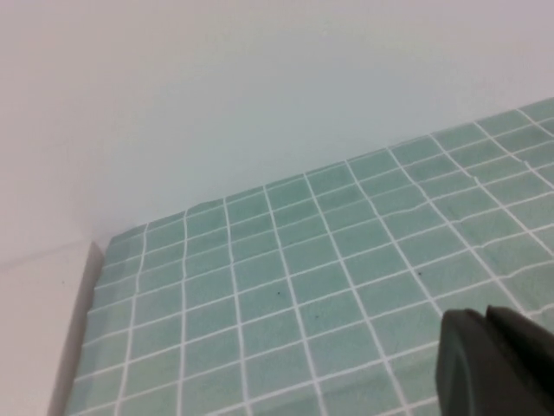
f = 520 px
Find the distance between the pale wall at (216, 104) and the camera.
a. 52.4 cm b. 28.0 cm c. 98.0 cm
a
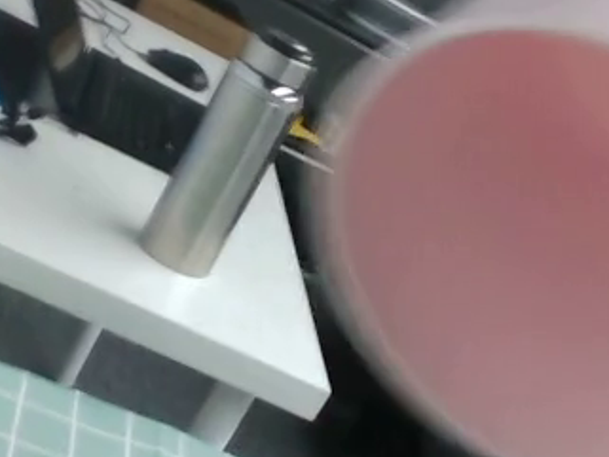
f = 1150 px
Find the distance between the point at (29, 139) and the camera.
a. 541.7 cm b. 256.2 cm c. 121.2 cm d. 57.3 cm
c
